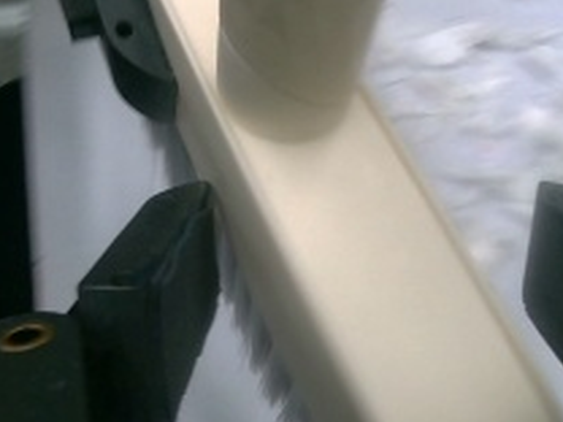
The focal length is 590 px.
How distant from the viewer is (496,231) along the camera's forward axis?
0.783 ft

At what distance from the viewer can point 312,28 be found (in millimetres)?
88

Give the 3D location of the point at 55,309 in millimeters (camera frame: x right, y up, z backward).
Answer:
(-79, -35, -215)

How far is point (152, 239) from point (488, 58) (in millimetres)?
266

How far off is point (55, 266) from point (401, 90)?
174 mm

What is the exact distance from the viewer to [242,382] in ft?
0.66

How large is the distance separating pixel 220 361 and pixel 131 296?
139 millimetres

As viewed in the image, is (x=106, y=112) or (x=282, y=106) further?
(x=106, y=112)

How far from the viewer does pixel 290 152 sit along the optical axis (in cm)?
10.7

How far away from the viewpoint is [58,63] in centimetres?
28.7

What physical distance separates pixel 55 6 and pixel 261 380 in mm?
225

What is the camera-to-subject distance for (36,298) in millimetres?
220

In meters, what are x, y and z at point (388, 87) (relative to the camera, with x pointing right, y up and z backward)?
(0.053, 0.061, -0.286)

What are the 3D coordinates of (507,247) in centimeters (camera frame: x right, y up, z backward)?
(9.3, -1.5, -23.4)

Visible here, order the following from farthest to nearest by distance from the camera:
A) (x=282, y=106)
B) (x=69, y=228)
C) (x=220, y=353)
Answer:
1. (x=69, y=228)
2. (x=220, y=353)
3. (x=282, y=106)

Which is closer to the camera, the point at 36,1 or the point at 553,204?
the point at 553,204

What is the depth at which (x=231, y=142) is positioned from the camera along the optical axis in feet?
0.36

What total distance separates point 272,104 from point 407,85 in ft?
0.65

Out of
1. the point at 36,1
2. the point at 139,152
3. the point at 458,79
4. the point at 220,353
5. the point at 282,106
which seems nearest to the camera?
the point at 282,106

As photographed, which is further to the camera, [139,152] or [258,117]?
[139,152]

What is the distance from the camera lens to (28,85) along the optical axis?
0.28 m

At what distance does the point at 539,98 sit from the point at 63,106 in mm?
228

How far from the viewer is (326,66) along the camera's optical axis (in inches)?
3.71
